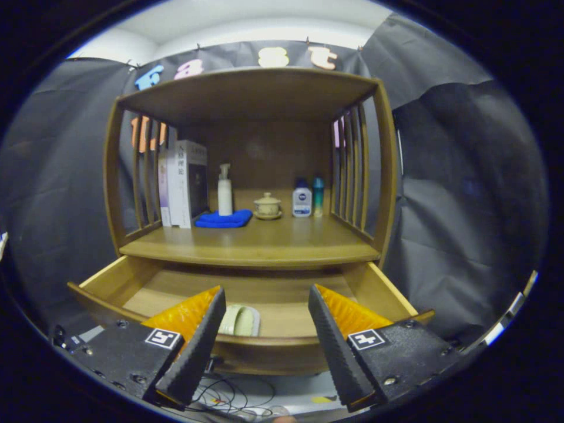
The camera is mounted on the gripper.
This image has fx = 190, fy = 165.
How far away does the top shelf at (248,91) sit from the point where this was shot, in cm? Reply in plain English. Looking through the camera, the top shelf at (248,91) is about 33.4 cm away.
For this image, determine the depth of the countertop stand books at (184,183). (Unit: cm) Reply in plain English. From the lens, the countertop stand books at (184,183) is about 44.4 cm away.
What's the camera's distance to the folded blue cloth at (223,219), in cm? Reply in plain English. From the viewpoint of this photo, the folded blue cloth at (223,219) is 49.1 cm away.
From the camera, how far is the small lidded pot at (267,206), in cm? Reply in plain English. From the lens, the small lidded pot at (267,206) is about 55.2 cm away.
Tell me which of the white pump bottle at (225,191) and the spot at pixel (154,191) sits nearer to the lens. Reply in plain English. From the camera's viewpoint, the closer of the white pump bottle at (225,191) and the spot at pixel (154,191) is the spot at pixel (154,191).
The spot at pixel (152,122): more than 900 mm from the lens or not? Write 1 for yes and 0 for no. 0
